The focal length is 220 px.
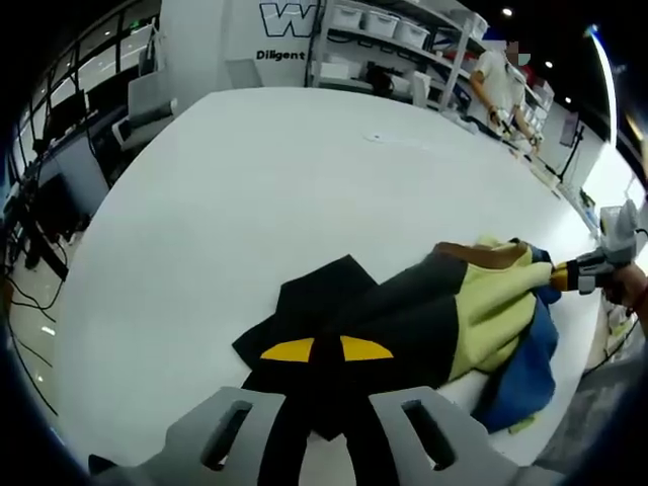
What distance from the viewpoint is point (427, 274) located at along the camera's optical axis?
0.483ft

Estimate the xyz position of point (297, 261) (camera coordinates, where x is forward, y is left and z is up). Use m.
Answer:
(0.173, 0.025, -0.015)

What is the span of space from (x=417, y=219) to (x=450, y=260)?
8.5cm

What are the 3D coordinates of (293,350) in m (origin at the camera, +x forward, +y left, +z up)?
(0.089, 0.016, -0.049)

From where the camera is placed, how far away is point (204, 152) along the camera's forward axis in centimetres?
27.6

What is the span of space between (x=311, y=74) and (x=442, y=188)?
7.777 ft

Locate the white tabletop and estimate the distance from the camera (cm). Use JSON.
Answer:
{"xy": [263, 203], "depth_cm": 21.3}

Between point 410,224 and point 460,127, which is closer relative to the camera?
point 410,224

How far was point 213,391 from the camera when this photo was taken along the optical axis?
9.7cm

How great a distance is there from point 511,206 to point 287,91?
80.2 centimetres

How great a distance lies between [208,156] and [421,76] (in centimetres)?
245.5

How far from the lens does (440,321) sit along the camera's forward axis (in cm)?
11.9

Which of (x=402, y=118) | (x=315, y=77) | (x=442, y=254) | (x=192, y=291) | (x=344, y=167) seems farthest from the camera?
(x=315, y=77)

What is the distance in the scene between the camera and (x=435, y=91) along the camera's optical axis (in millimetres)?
2053

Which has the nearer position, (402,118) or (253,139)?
(253,139)

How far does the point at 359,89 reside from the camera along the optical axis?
1.86 meters

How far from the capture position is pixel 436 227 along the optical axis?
229 mm

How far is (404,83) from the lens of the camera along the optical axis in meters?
1.69
